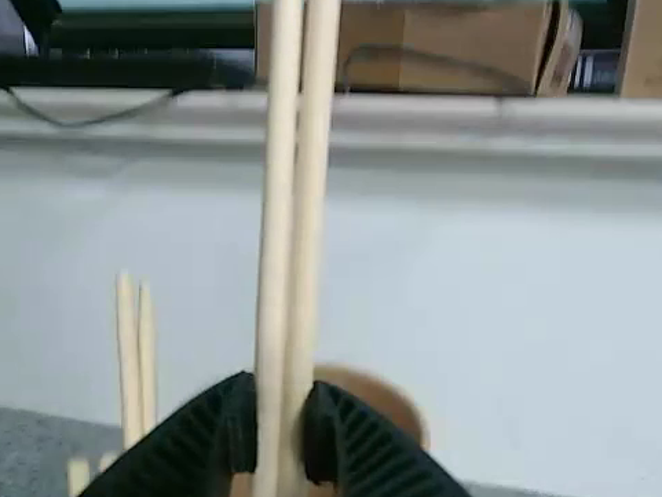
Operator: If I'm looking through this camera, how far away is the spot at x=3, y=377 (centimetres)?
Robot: 51.6 centimetres
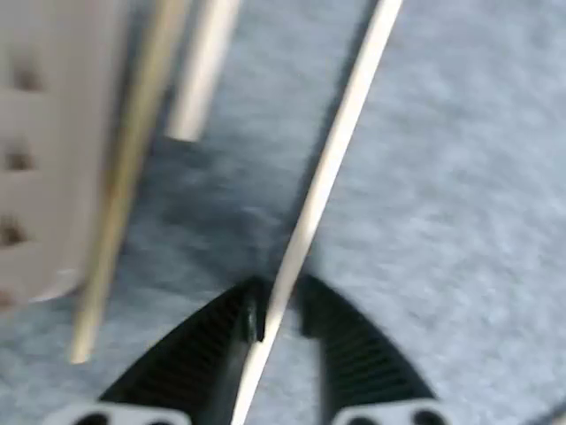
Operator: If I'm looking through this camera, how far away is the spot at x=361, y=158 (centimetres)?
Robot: 10.6 centimetres
